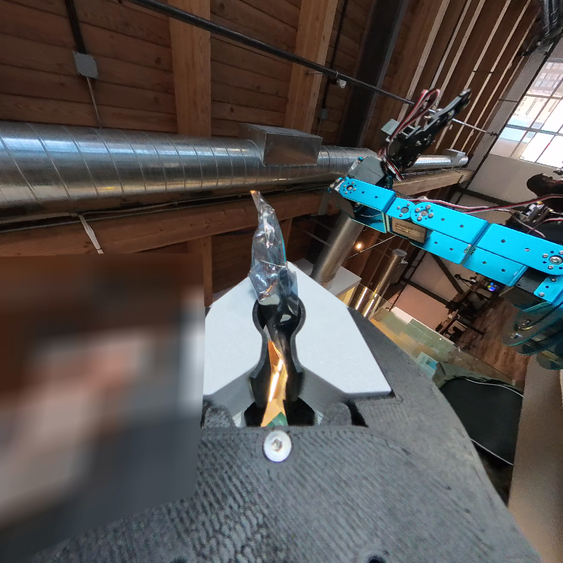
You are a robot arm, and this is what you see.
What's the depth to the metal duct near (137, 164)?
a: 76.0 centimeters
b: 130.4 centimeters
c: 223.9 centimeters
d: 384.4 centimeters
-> b: 130.4 centimeters
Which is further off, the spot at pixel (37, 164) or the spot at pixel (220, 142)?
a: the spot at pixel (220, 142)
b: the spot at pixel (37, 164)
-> a: the spot at pixel (220, 142)
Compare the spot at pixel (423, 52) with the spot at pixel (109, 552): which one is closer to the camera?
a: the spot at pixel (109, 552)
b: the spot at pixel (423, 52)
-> a: the spot at pixel (109, 552)
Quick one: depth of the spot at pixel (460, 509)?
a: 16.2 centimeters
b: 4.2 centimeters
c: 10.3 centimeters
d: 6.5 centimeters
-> b: 4.2 centimeters
